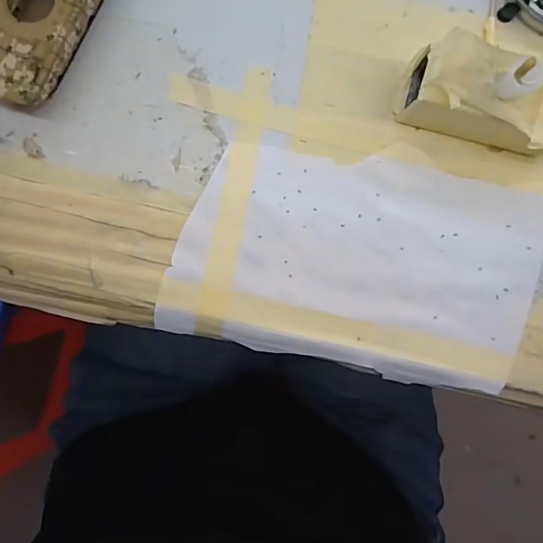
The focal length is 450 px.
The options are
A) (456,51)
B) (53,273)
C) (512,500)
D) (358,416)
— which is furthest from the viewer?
(512,500)

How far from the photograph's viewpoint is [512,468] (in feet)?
3.384

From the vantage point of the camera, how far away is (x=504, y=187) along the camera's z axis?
24.6 centimetres

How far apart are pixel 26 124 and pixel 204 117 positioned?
0.098 metres

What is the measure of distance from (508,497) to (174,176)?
3.584 ft

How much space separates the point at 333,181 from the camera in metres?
0.242

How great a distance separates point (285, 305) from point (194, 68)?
5.44 inches

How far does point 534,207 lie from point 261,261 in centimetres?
14.7

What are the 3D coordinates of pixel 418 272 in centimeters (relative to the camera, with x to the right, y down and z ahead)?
(7.6, 0.0, 24.3)

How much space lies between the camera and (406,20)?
0.806ft

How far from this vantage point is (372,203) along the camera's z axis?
0.796 ft

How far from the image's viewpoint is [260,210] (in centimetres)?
23.9

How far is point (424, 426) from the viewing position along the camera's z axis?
0.421m

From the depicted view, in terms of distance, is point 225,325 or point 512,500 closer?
point 225,325

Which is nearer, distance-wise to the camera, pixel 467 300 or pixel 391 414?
pixel 467 300

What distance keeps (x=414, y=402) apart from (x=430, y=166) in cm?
24.8

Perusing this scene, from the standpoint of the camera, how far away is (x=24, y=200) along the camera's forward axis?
228 millimetres

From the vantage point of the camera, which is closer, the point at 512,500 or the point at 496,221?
the point at 496,221

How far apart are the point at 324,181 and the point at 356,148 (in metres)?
0.025

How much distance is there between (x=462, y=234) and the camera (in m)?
0.245

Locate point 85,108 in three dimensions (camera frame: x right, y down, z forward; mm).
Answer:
(-103, -90, 237)

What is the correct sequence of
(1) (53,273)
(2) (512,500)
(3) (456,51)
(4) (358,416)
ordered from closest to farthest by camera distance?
1. (3) (456,51)
2. (1) (53,273)
3. (4) (358,416)
4. (2) (512,500)

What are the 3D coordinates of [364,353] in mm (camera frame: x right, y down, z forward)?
(47, 42, 242)
